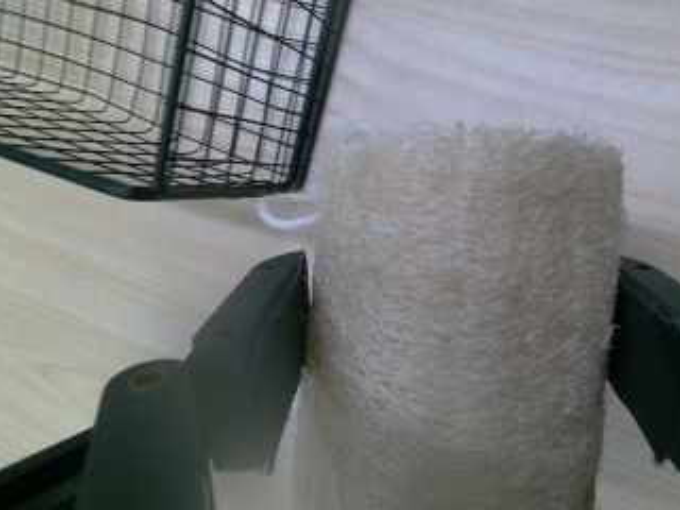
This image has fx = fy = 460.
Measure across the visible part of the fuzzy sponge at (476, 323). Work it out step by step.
Real size ≈ 5.2 cm
Opposite edges: (311, 309), (609, 336)
Size in pixels = √((609 - 311)² + (336 - 309)²) = 299 px
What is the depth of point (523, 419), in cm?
7.2
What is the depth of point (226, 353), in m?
0.066
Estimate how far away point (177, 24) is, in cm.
18.7
